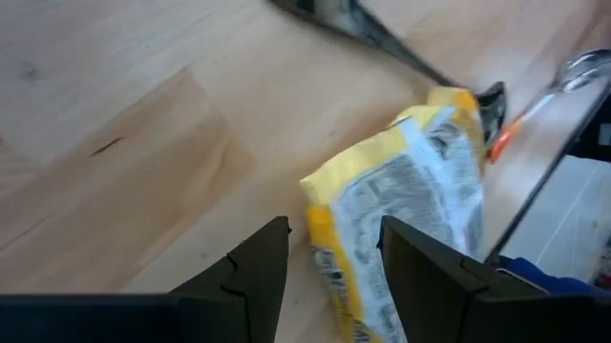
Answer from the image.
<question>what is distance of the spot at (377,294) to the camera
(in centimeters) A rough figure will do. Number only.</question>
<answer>13</answer>
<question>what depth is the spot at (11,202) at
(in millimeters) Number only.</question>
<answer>81</answer>
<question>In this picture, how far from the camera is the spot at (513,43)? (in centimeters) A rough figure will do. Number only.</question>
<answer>21</answer>
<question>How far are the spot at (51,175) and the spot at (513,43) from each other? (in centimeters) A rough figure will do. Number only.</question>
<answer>26</answer>
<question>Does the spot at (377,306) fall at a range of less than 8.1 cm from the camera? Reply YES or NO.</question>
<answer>NO</answer>
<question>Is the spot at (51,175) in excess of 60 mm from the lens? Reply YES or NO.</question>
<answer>YES</answer>
